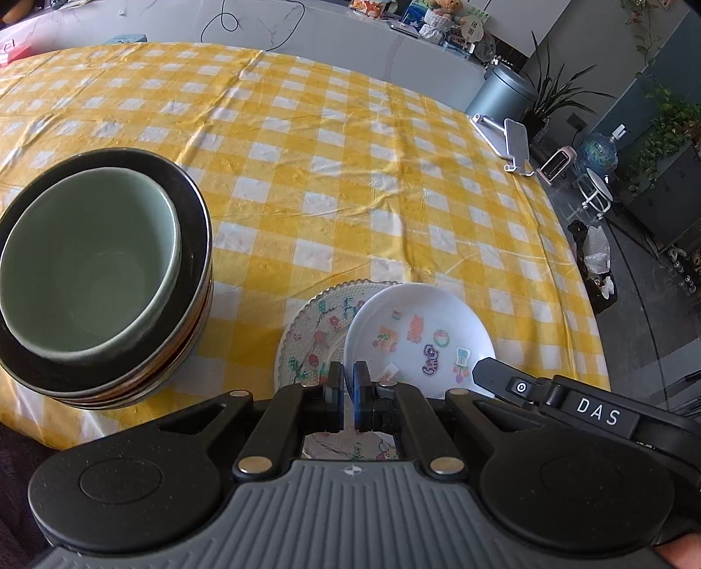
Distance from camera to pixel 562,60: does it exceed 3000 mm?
no
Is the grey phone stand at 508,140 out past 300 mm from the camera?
yes
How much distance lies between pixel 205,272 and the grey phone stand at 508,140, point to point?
The distance is about 512 mm.
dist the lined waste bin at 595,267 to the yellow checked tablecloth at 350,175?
851 mm or so.
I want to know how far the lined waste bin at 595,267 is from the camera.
Maybe 769 mm.
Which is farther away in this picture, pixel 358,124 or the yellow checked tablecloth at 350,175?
I think pixel 358,124.
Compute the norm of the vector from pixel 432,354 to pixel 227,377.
Looks like 127 mm.
